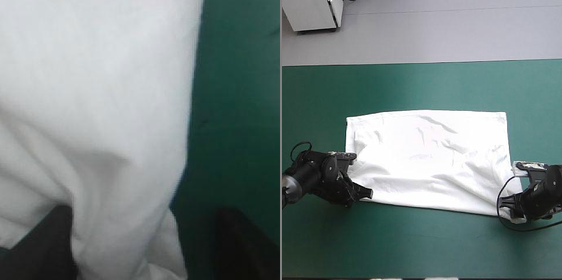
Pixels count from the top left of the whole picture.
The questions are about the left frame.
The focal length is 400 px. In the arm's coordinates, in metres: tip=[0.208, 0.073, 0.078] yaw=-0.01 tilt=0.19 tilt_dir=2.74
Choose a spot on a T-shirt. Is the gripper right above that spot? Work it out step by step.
T-shirt: at (46, 75)
Where the gripper would land: (146, 236)
Gap right in the picture ≈ -0.022 m
Gap up in the picture ≈ 0.050 m
Picture right, in the arm's axes = (cos(yaw), sin(yaw)) = (cos(-0.01), sin(-0.01)) = (1.000, -0.010)
Picture up, in the arm's axes = (-sin(yaw), cos(yaw)) = (0.010, 1.000)
Move = gap right * picture right + gap up * picture up = -0.022 * (1.000, -0.010) + 0.050 * (0.010, 1.000) = (-0.021, 0.050) m
Goal = tip + move = (0.208, 0.073) + (-0.021, 0.050) = (0.187, 0.123) m
Length of the move = sqrt((-0.021)^2 + 0.050^2) = 0.054 m
Lined up (within 0.02 m)? 0.054 >= 0.02, so no
